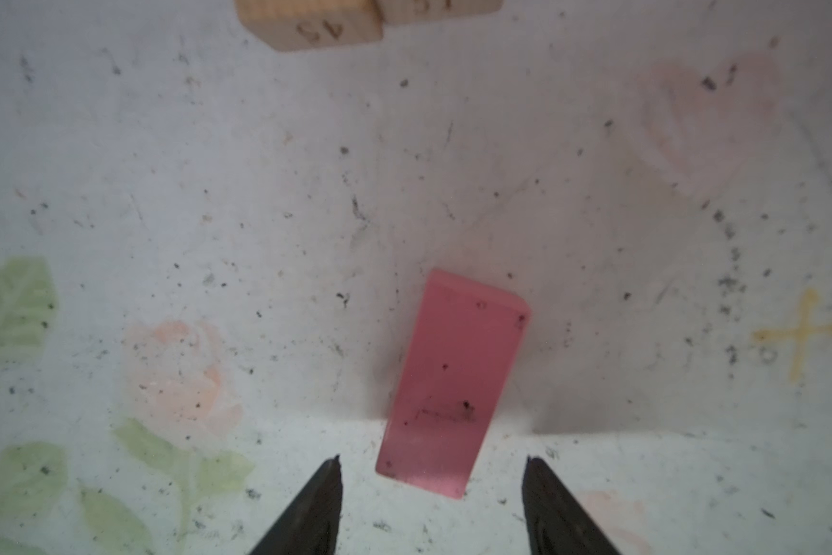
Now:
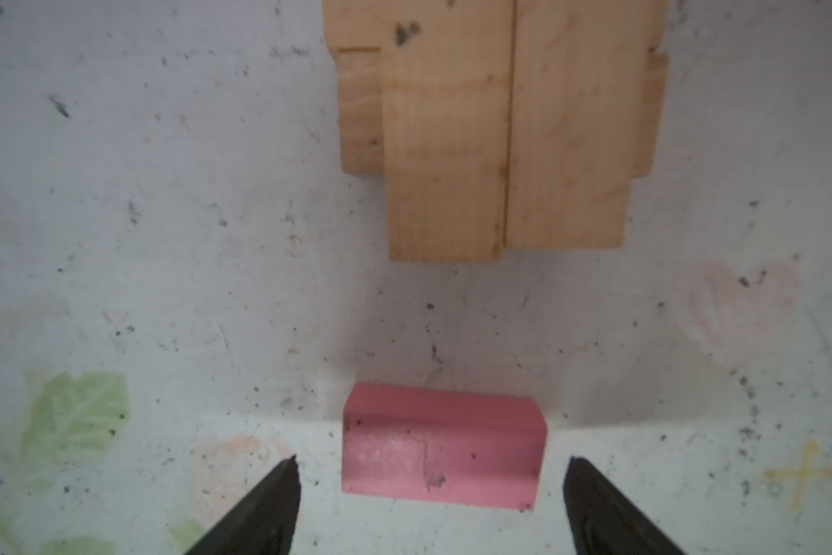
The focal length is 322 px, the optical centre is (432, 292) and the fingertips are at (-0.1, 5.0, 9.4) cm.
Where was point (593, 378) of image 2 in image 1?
[537, 225]
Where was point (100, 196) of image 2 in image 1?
out of view
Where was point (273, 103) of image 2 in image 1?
out of view
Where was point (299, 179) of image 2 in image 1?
[187, 7]
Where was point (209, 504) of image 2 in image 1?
[148, 400]
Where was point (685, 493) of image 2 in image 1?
[659, 366]
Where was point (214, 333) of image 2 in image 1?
[126, 203]
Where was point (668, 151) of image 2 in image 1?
out of view
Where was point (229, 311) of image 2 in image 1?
[137, 177]
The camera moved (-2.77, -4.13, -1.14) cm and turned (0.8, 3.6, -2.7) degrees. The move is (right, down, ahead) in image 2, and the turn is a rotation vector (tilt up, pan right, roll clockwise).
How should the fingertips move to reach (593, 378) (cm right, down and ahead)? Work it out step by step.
Same point in image 1: (537, 225)
Lens distortion: small
With the camera's turn undone = (537, 225) rotated by (-0.8, -3.6, 2.7) degrees = (518, 235)
Parallax in y = 235 − 378 = -143 px
Pixels from centre = 235 − 292 = -57 px
Depth = (focal length × move down − pixels from centre × move ahead) / parallax = (322 × (-4.13) − (-57) × (-1.14)) / (-143) = (-1329.86 − 64.98) / (-143) = -1394.84 / (-143) = 9.8 cm
Right of the camera ≈ 4.9 cm
Down from the camera ≈ 2.4 cm
From the fingertips = (right, down, depth) − fingertips = (4.9, 2.4, 9.8) − (-0.1, 5.0, 9.4) = (5.0, -2.6, 0.4) cm
Between the fingers? no
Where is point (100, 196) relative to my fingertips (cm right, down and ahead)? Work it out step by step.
Same point in image 1: out of view, so can't triangulate
Estimated depth ≈ 9.6 cm
Right of the camera ≈ -9.9 cm
Down from the camera ≈ -2.7 cm
From the fingertips = (right, down, depth) − fingertips = (-9.9, -2.7, 9.6) − (-0.1, 5.0, 9.4) = (-9.8, -7.7, 0.2) cm
Between the fingers? no
